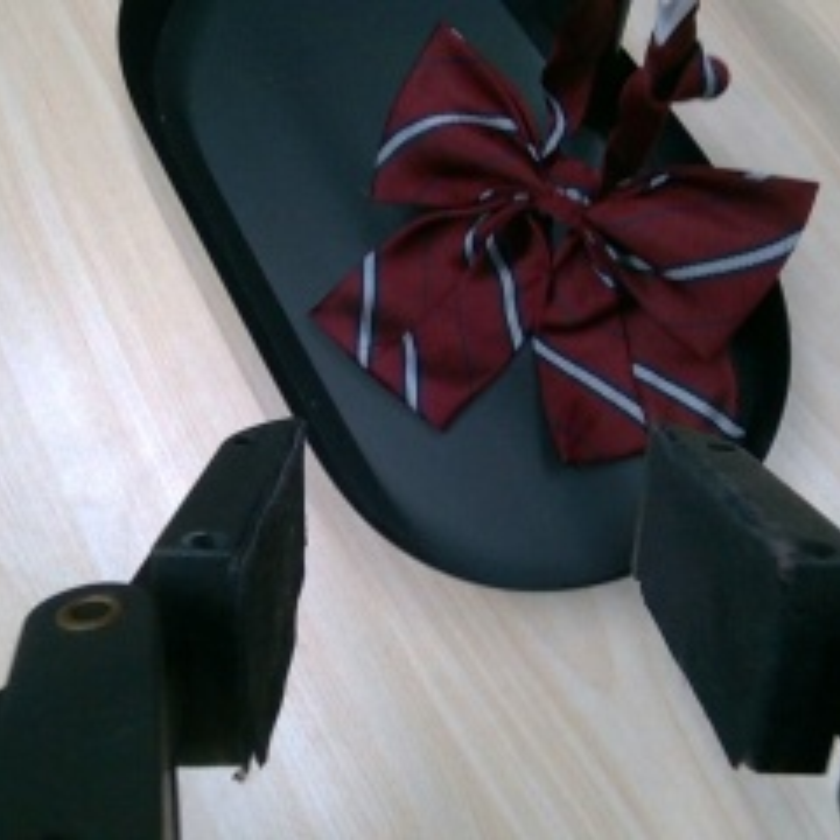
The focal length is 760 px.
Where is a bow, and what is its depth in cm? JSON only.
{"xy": [603, 267], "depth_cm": 23.6}
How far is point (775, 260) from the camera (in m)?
0.216
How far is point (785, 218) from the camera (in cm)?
21.2
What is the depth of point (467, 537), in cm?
25.3
